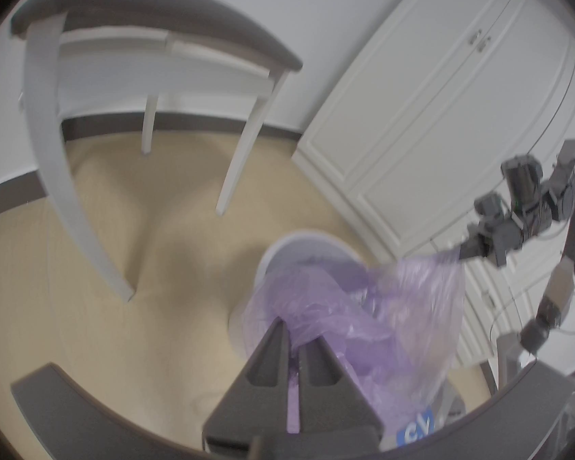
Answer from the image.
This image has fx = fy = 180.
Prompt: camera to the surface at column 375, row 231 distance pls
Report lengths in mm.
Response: Approximately 762 millimeters.

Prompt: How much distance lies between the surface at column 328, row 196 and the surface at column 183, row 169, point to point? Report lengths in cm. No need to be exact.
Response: Approximately 67 centimeters.

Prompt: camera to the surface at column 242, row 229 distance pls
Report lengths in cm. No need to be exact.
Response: Approximately 52 centimeters.

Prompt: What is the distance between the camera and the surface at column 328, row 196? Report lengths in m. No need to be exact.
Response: Approximately 0.89 meters.

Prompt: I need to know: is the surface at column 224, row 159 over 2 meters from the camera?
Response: No.

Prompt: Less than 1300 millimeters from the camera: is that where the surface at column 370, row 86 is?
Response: Yes.

